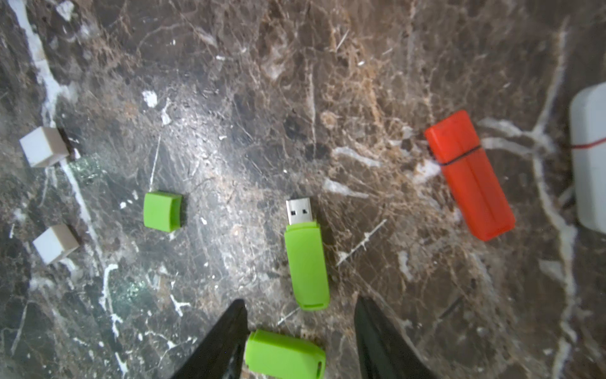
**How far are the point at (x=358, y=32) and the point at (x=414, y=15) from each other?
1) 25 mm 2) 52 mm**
1) 25 mm

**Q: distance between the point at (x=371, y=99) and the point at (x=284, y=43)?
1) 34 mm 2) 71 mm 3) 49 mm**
3) 49 mm

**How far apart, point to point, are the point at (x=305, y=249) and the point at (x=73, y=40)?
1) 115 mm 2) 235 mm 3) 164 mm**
3) 164 mm

